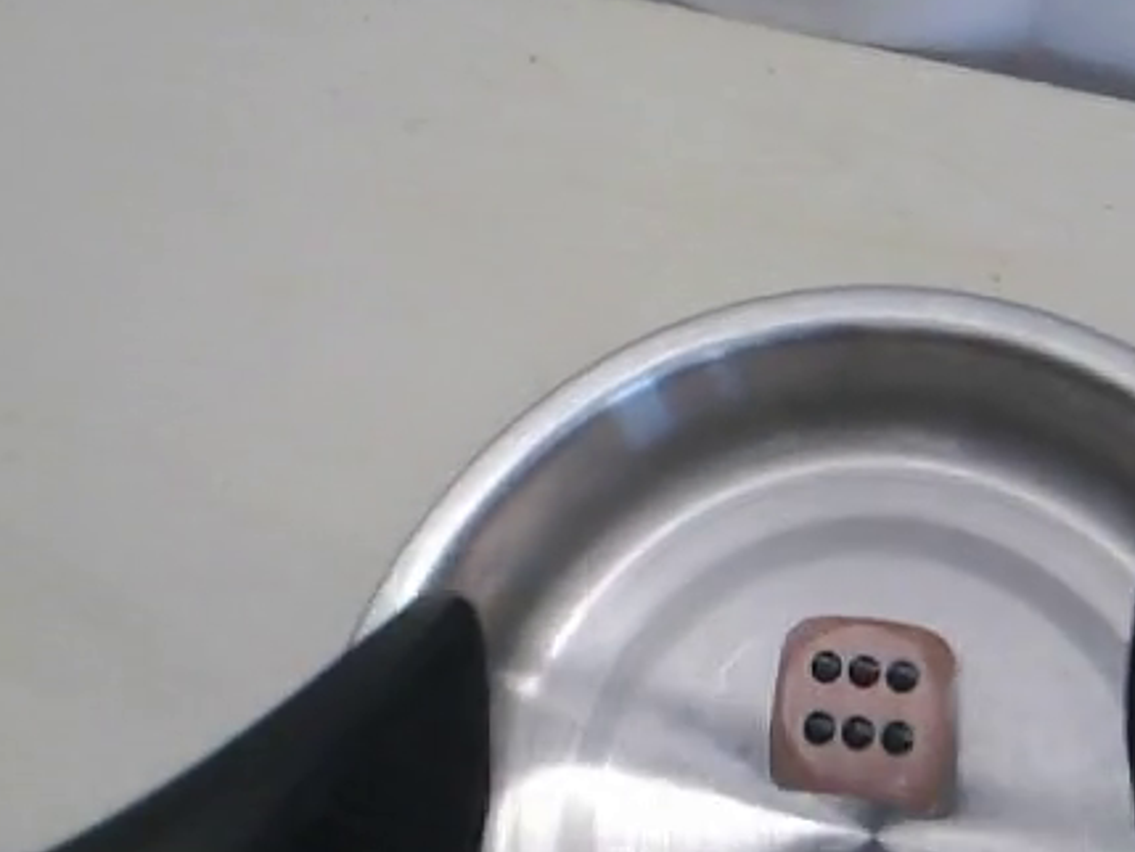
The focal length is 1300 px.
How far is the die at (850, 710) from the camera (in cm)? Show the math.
Actual size ≈ 3.0 cm
Opposite edges: (773, 698), (953, 726)
Apparent size = √((953 - 773)² + (726 - 698)²) = 182 px
Distance from the camera = focal length · actual size / apparent size = 1300 · 3.0 / 182 = 21.4 cm
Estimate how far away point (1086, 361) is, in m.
0.222
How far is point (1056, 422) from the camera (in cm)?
23.8
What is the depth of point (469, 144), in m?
0.308
